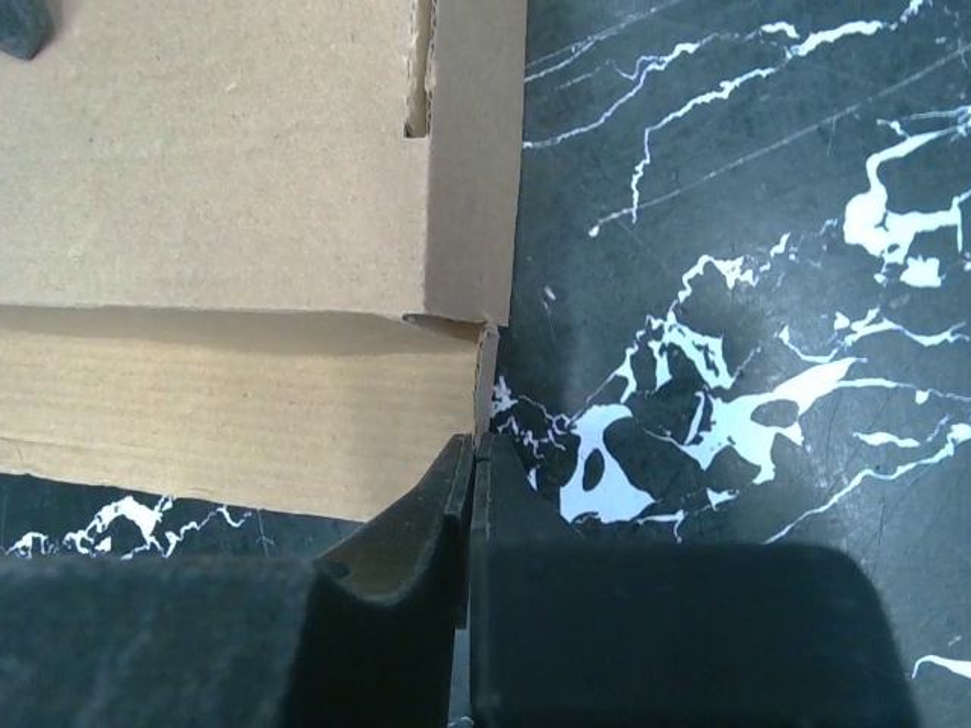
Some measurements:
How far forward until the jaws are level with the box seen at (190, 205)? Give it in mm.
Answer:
I'd say 20mm.
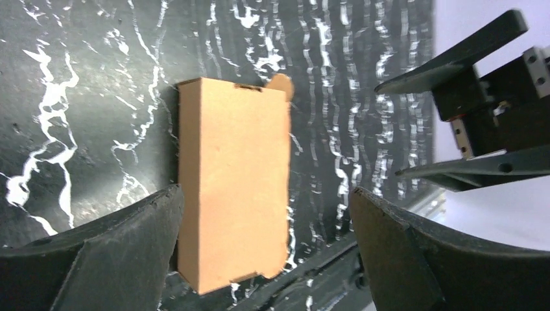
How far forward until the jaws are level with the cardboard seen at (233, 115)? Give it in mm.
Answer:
I'd say 102mm.
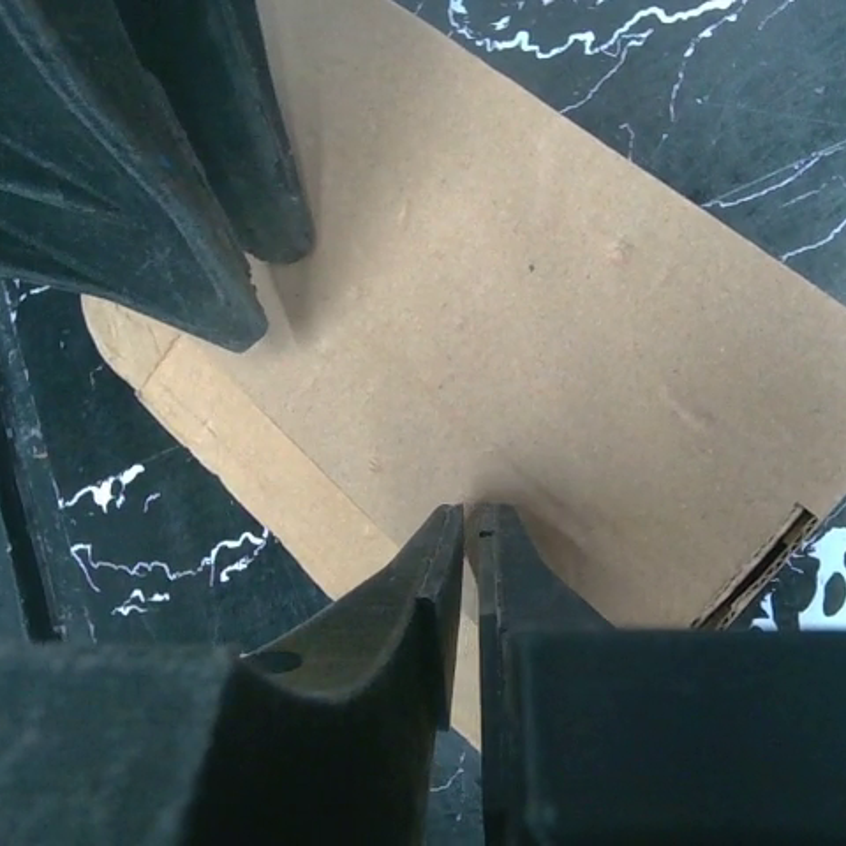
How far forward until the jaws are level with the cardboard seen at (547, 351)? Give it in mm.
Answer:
I'd say 23mm.
